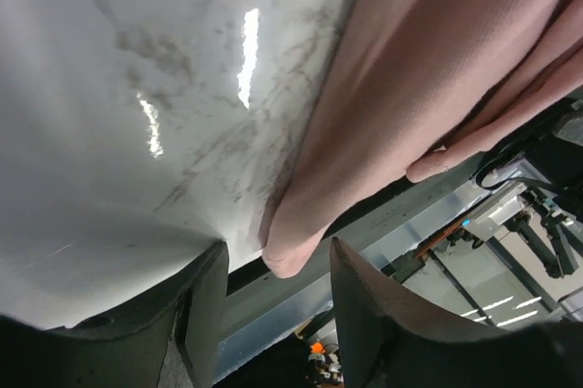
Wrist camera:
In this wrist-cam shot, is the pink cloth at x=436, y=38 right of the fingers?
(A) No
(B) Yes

(B)

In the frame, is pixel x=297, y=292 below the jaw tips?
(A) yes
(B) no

(A)

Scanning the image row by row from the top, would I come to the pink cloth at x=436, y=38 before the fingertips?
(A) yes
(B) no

(A)

